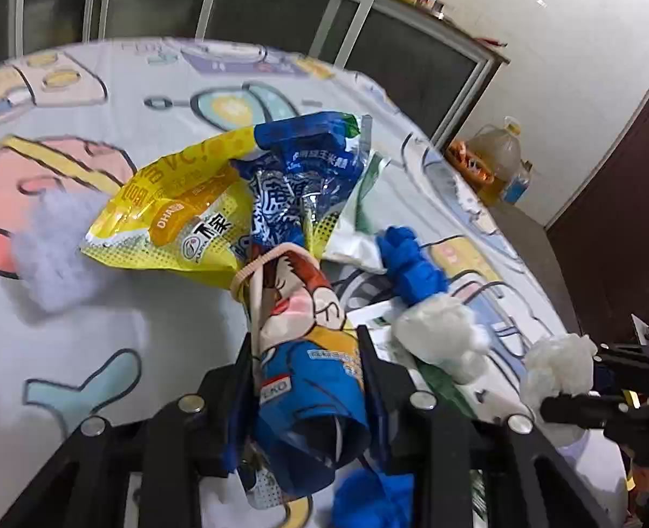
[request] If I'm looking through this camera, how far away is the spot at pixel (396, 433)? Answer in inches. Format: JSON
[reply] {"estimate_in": 2.8}
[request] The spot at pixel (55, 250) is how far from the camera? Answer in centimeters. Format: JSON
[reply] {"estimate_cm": 14.7}
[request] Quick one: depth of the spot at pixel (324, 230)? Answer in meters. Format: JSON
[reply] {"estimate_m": 0.144}
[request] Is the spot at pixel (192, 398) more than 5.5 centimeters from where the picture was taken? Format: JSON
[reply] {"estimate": true}
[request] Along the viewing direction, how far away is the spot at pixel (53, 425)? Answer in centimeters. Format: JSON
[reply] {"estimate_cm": 9.9}
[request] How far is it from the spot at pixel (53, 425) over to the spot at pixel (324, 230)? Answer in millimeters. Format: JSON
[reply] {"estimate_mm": 157}
